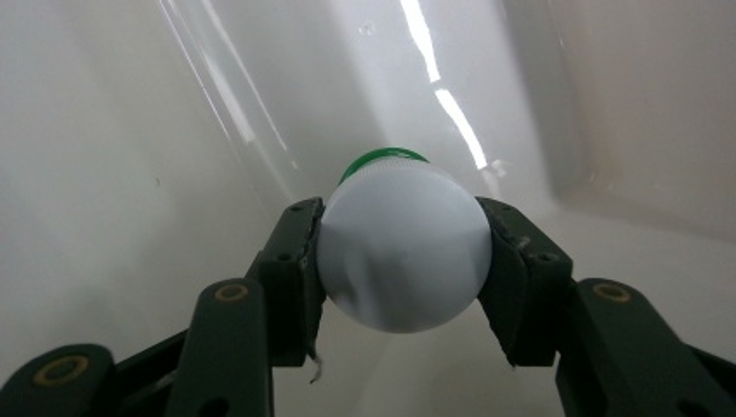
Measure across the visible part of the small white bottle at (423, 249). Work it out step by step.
Physical span ≈ 4.0 cm
Edge pixels: (319, 231), (490, 261)
Apparent span = √((490 − 319)² + (261 − 231)²) = 174 px
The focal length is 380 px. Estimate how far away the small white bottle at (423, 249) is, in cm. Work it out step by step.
Distance from the camera = focal length × physical span ÷ apparent span = 380 × 4.0 ÷ 174 = 8.7 cm
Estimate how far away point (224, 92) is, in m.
0.16
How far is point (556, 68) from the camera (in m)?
0.16
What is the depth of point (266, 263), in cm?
7.4
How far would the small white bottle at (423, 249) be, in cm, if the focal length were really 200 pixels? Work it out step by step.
Distance from the camera = focal length × physical span ÷ apparent span = 200 × 4.0 ÷ 174 = 4.6 cm
